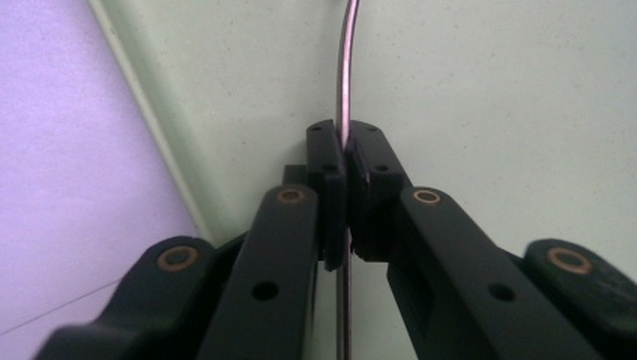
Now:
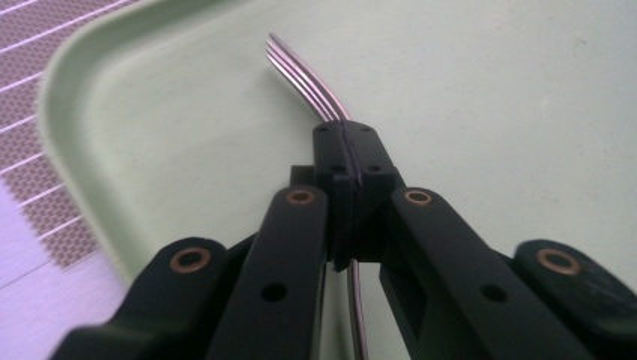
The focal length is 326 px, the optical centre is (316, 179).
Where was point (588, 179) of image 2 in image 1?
[618, 31]
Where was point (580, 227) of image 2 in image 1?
[595, 80]
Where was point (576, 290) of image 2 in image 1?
on the gripper
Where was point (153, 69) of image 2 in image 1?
out of view
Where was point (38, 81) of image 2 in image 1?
out of view
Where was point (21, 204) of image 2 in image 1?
out of view
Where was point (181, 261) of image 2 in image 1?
on the gripper
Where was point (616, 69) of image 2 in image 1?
out of view
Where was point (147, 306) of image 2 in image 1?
on the gripper
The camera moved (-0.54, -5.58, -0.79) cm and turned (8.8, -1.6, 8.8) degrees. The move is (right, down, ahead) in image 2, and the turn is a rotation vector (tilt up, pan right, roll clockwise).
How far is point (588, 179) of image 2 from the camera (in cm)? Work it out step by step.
In image 1: (618, 31)
Lens distortion: small
Without the rotation = (618, 31) rotated by (-8.8, 1.6, -8.8) degrees = (593, 43)
Shift in y = 43 - 179 = -136 px
Pixels from centre = 43 - 179 = -136 px
Depth = (focal length · move down - pixels from centre · move ahead) / shift = (326 · (-5.58) - (-136) · (-0.79)) / (-136) = (-1819.08 - 107.44) / (-136) = -1926.52 / (-136) = 14.2 cm
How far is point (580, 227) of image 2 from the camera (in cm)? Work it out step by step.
In image 1: (595, 80)
Lens distortion: small
Without the rotation = (595, 80) rotated by (-8.8, 1.6, -8.8) degrees = (584, 90)
Shift in y = 90 - 227 = -137 px
Pixels from centre = 90 - 179 = -89 px
Depth = (focal length · move down - pixels from centre · move ahead) / shift = (326 · (-5.58) - (-89) · (-0.79)) / (-137) = (-1819.08 - 70.31) / (-137) = -1889.39 / (-137) = 13.8 cm
